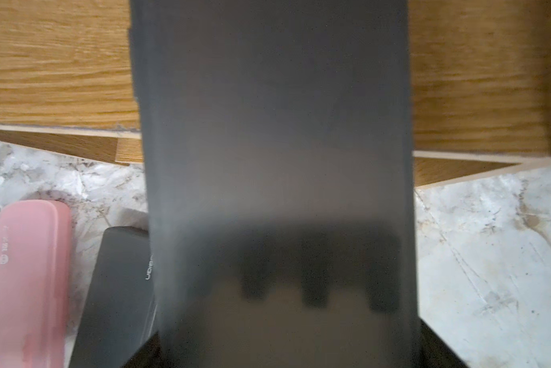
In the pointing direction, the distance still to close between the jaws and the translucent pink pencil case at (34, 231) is 16.3 cm.
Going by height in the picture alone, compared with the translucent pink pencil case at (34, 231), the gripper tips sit lower.
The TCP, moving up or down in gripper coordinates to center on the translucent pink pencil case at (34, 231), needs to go 9.4 cm down.
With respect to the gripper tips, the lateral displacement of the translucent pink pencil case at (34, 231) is 28.1 cm to the left.
